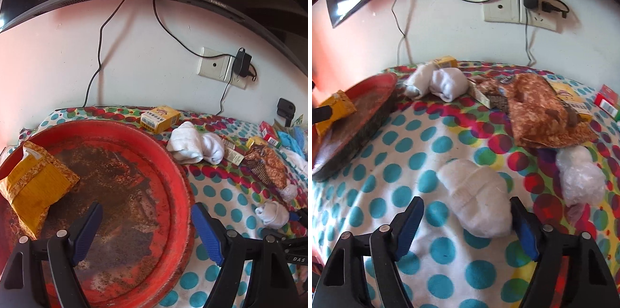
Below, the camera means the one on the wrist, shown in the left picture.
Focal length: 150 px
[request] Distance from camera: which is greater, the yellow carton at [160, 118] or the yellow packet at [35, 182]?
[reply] The yellow carton
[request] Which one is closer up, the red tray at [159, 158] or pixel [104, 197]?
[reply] Pixel [104, 197]
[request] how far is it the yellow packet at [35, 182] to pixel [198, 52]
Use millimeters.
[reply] Around 434 mm
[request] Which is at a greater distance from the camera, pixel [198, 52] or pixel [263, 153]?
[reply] Pixel [198, 52]
